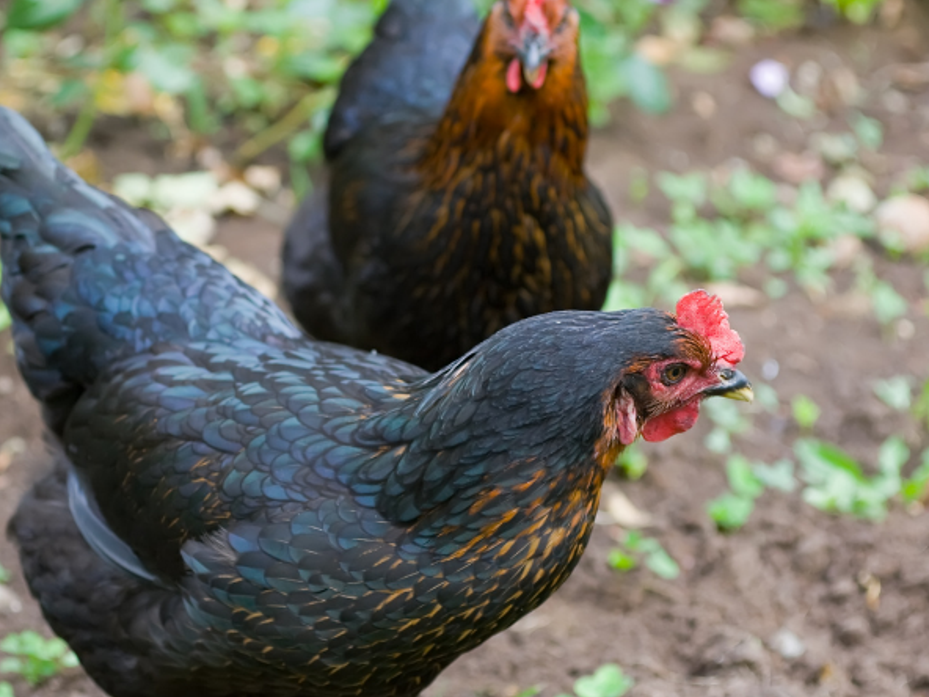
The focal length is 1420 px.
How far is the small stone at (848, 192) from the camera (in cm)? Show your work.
Opposite edges: (831, 181), (876, 204)
Actual span ≈ 17.9 cm
Span in pixels = √((876 - 831)² + (204 - 181)²) = 51 px
Distance = focal length · actual span / span in pixels = 1420 · 17.9 / 51 = 498.4 cm
